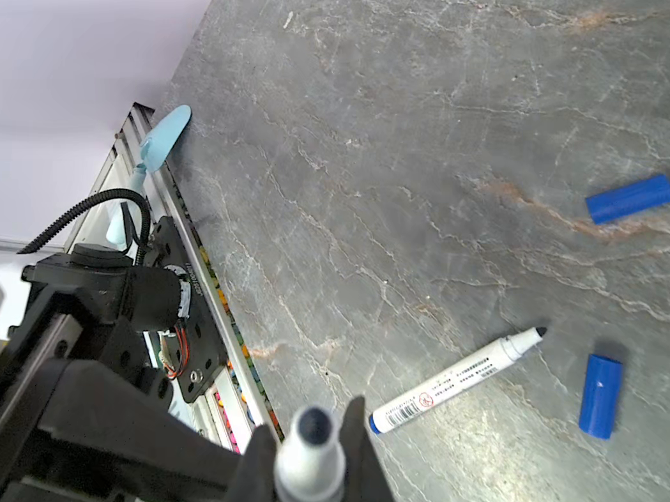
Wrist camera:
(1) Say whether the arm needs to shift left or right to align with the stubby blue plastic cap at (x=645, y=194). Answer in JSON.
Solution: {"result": "right"}
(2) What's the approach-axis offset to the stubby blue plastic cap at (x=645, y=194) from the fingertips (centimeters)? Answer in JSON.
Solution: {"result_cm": 12.1}
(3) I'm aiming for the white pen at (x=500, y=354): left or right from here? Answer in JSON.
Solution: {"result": "right"}
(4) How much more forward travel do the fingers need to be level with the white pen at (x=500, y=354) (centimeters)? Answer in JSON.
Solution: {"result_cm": 11.2}
